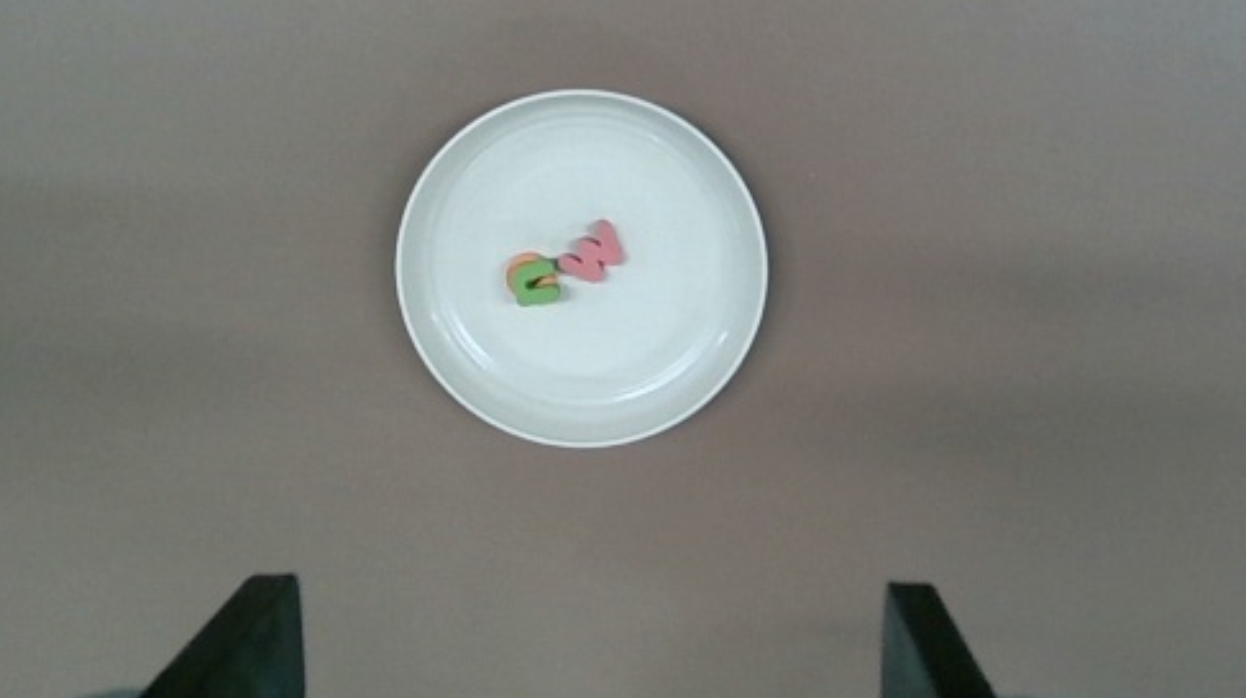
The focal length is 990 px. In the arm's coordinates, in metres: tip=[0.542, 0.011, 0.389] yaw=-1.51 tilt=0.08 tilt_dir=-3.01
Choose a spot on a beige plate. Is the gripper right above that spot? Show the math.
Beige plate: at (461, 210)
Where the gripper would land: (635, 214)
Error right in the image: about -0.093 m
Error up in the image: about 0.004 m
Image right, in the arm's axes = (cos(yaw), sin(yaw)) = (cos(-1.51), sin(-1.51)) = (0.061, -0.998)
Image up, in the arm's axes = (-sin(yaw), cos(yaw)) = (0.998, 0.061)
Move = error right * image right + error up * image up = -0.093 * (0.061, -0.998) + 0.004 * (0.998, 0.061) = (-0.002, 0.093) m
Target = tip + move = (0.542, 0.011) + (-0.002, 0.093) = (0.540, 0.104) m
Length of the move = sqrt((-0.002)^2 + 0.093^2) = 0.093 m
Lined up (within 0.02 m)? 0.093 >= 0.02, so no
